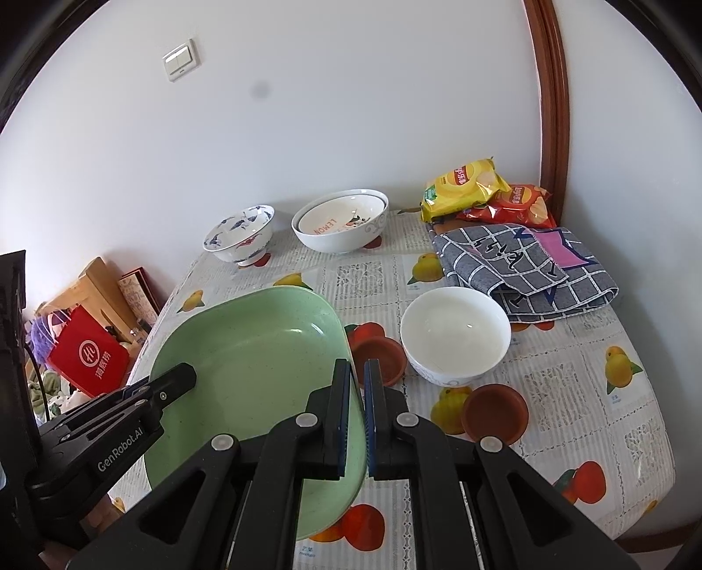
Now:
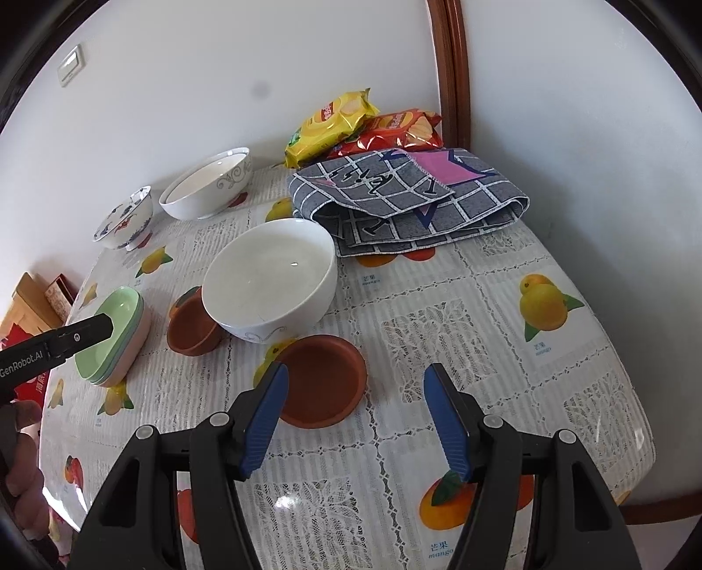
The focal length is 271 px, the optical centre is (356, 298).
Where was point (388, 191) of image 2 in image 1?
[522, 268]
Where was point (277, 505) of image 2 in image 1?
hidden
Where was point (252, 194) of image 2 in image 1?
[387, 239]
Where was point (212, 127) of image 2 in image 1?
[341, 163]
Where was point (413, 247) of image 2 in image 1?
[542, 319]
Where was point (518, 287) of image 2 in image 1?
[604, 355]
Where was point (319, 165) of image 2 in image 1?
[462, 231]
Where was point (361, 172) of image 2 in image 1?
[500, 246]
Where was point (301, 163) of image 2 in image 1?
[434, 219]
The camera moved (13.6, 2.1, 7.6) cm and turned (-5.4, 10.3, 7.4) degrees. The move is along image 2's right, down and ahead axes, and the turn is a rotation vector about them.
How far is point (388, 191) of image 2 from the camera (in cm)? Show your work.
Match in image 1: (522, 268)
Lens distortion: too large to triangulate
Depth ≈ 30.7 cm
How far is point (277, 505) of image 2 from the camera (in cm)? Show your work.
Match in image 1: hidden, so can't triangulate
Depth ≈ 14.8 cm
